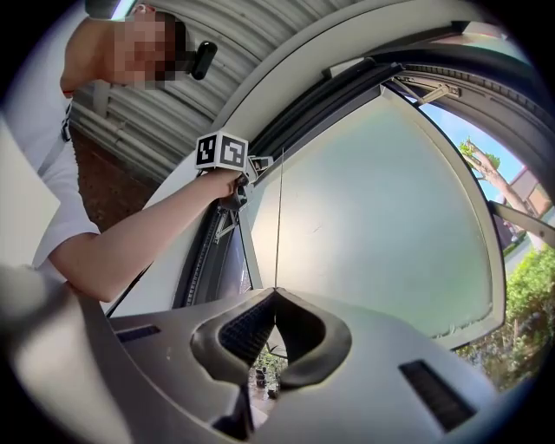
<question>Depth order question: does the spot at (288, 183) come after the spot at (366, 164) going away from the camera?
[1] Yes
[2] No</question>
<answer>[1]</answer>
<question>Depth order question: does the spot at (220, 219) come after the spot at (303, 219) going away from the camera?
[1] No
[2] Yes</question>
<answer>[2]</answer>
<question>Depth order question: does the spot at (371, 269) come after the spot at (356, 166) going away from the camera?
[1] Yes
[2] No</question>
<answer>[2]</answer>
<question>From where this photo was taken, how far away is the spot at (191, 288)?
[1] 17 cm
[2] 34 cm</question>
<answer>[2]</answer>
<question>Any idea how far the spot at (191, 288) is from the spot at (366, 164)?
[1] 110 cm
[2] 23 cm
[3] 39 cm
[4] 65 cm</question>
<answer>[4]</answer>
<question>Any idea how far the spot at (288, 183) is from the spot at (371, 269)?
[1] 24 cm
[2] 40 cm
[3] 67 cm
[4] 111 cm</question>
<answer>[2]</answer>
